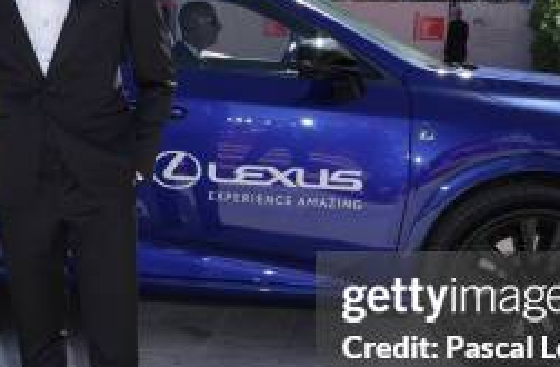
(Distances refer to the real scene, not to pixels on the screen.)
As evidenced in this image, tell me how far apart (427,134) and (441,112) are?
0.11 meters

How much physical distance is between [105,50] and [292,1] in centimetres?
153

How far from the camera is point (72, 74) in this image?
2.54 metres

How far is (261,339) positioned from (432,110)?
1477 millimetres

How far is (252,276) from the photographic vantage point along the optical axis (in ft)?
12.7

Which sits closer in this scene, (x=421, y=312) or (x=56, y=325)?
(x=56, y=325)

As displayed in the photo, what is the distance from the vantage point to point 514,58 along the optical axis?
1971cm

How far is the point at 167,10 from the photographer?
406 centimetres

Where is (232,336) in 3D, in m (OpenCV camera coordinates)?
(-0.24, 0.75, 4.59)

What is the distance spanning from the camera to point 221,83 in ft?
12.5

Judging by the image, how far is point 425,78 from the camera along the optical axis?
12.7 ft

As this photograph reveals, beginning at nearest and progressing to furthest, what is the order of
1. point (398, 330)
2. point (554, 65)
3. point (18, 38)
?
point (18, 38) < point (398, 330) < point (554, 65)

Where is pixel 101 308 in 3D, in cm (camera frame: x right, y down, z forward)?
(-53, 37, 272)

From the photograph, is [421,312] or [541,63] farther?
[541,63]

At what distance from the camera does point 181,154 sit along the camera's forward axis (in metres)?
3.77

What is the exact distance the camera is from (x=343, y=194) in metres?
3.80

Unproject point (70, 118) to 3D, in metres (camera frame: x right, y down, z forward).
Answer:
(-0.58, -0.18, 2.55)

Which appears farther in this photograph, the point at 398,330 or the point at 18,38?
the point at 398,330

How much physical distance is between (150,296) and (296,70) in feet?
3.75

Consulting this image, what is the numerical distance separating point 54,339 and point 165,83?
2.78 feet

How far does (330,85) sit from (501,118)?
686mm

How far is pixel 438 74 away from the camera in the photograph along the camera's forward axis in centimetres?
389

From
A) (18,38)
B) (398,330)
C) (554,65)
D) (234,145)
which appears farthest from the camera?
(554,65)
